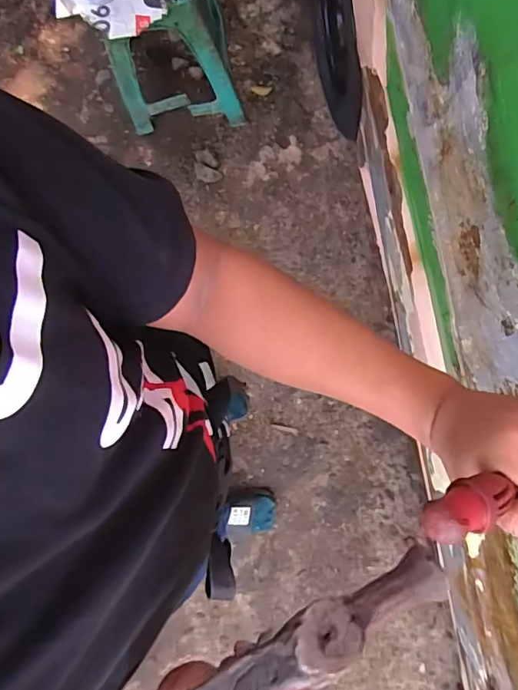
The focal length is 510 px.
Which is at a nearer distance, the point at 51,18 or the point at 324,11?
the point at 324,11

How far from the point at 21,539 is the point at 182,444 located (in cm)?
16.6

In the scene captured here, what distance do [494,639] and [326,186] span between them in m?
1.070

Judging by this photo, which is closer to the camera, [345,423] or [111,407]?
[111,407]

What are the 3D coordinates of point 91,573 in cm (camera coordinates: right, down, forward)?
(-8.4, 11.2, 27.0)

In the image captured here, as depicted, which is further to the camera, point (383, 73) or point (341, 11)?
point (341, 11)

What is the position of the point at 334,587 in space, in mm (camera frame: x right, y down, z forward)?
(192, 602, 1365)

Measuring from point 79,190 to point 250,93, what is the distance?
1263mm

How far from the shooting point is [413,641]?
137.5cm

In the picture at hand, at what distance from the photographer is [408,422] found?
0.368m

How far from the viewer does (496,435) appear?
0.302 metres

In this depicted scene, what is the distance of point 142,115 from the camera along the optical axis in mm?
1334

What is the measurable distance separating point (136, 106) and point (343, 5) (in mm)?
580

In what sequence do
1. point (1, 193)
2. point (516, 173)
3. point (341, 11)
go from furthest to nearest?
point (341, 11) > point (516, 173) > point (1, 193)

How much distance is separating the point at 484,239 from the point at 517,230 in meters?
0.068

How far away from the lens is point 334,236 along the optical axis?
1.387 metres

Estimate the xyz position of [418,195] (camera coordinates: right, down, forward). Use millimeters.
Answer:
(238, -227, 729)

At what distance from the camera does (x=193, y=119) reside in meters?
1.384

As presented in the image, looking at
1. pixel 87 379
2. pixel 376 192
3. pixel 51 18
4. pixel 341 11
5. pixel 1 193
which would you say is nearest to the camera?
pixel 1 193

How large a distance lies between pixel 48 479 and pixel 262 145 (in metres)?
1.305

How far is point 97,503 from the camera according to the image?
0.899 ft

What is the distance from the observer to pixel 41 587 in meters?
0.238

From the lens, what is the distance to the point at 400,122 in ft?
2.387
